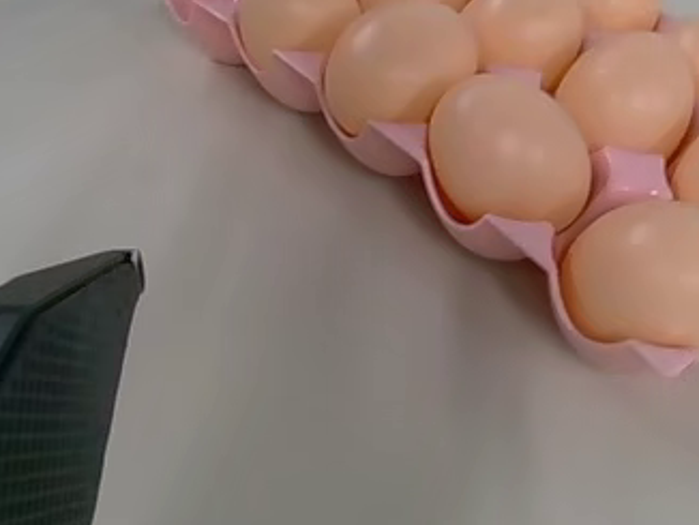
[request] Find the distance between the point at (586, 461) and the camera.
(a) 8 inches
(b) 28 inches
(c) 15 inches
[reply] (a)
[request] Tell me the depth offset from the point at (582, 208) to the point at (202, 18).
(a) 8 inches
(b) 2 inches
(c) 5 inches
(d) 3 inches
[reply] (d)
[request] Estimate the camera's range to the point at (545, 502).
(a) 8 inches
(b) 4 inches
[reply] (a)
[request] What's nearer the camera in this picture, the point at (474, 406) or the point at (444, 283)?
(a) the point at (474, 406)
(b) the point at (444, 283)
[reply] (a)
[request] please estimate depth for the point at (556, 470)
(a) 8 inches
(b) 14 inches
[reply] (a)
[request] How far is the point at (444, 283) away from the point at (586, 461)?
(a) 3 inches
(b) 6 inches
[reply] (a)
